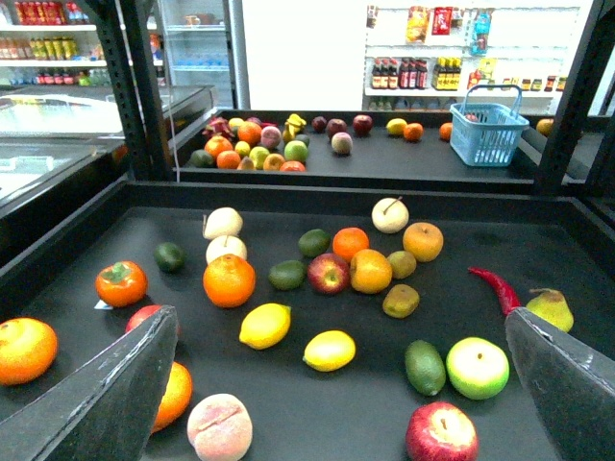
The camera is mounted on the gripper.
For the fingers to line up with the red apple at column 440, row 434, the hand should shift 5.7 inches to the right.
For the fingertips to be even with the red apple at column 440, row 434, the arm must advance 7.4 inches.
